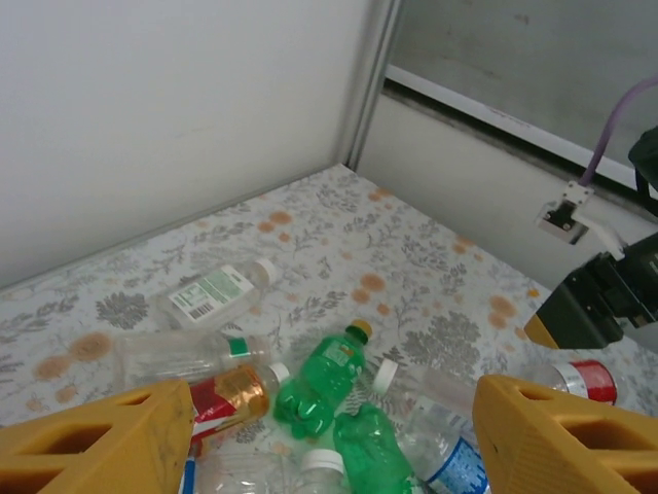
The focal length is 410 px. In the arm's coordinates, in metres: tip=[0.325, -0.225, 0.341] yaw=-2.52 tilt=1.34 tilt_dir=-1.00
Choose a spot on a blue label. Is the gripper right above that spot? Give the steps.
Blue label: pixel (460, 475)
Where the gripper would land: below the image
Gap right in the image ≈ 0.180 m
Gap up in the image ≈ 0.107 m
Image right, in the arm's axes = (cos(yaw), sin(yaw)) = (cos(-2.52), sin(-2.52)) = (-0.813, -0.582)
Image up, in the arm's axes = (-sin(yaw), cos(yaw)) = (0.582, -0.813)
Move = gap right × image right + gap up × image up = 0.180 × (-0.813, -0.582) + 0.107 × (0.582, -0.813) = (-0.084, -0.192) m
Target = tip + move = (0.325, -0.225) + (-0.084, -0.192) = (0.241, -0.417) m
Distance to move = √((-0.084)² + (-0.192)²) = 0.210 m
Lined up (within 0.02 m)? 0.210 ≥ 0.02, so no
